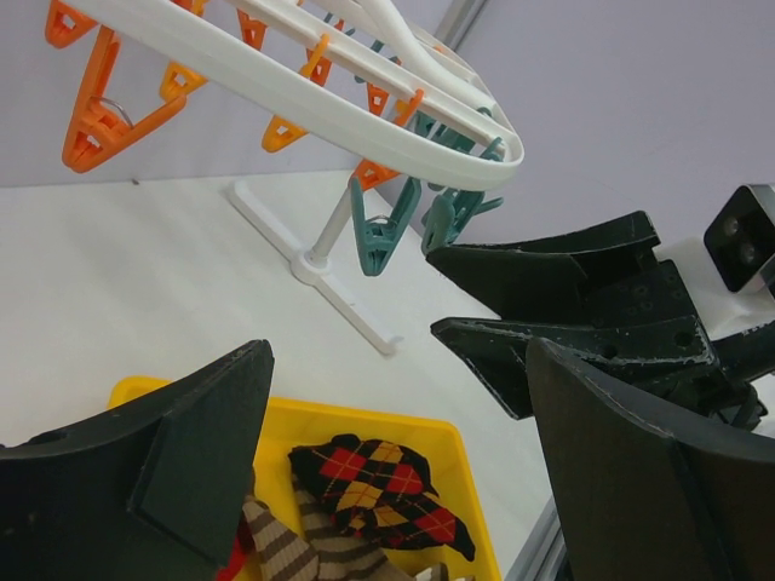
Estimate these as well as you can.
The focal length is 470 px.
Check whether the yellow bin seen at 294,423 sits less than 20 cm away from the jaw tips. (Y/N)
N.

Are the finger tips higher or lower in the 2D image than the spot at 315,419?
Higher.

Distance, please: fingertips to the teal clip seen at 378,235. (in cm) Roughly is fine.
10

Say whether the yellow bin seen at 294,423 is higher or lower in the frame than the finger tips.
Lower.

